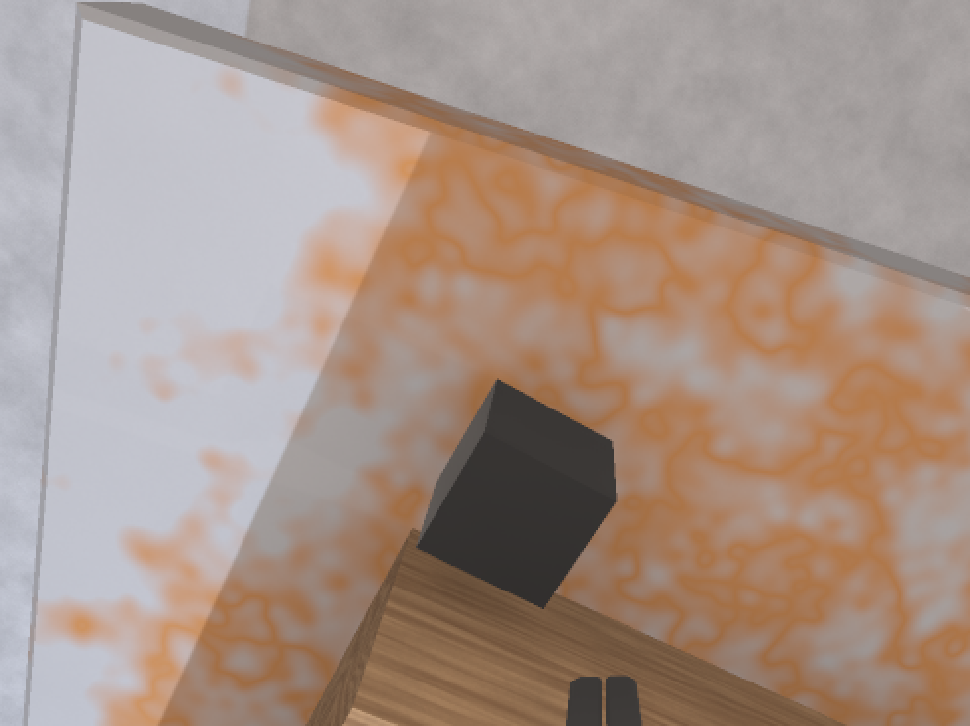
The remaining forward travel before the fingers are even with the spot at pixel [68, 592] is 2 inches.
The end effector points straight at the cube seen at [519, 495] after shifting 1 inch to the left and 1 inch up.
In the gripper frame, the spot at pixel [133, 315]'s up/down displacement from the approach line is 2 inches up.
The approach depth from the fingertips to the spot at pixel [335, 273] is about 2 inches.
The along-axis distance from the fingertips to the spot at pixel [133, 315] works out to 2 inches.
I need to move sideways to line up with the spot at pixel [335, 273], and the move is 2 inches to the left.
